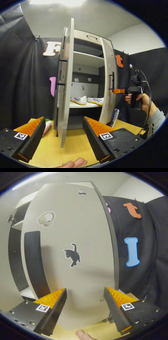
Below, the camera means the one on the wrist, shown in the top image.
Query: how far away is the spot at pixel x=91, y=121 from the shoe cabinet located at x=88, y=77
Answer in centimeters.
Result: 71.8
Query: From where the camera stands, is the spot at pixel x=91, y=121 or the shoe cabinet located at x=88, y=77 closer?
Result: spot at pixel x=91, y=121
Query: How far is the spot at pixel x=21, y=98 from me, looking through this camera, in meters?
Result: 0.593
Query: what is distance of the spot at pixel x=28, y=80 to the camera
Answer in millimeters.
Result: 732
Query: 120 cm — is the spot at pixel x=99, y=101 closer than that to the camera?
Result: Yes
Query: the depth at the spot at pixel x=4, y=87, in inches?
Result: 12.0
